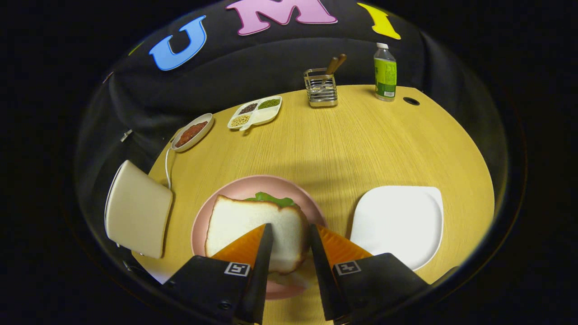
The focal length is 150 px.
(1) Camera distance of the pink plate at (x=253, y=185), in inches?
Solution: Somewhere near 8.7 inches.
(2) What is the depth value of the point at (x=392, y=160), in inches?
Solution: 7.9 inches from the camera.
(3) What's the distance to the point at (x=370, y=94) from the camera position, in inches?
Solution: I'd estimate 13.9 inches.
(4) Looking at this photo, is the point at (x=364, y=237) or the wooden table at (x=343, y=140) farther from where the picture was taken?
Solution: The more distant is the wooden table at (x=343, y=140).
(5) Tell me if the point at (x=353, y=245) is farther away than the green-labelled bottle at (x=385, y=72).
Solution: no
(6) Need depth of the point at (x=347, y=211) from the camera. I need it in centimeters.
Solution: Depth: 17.4 centimeters.
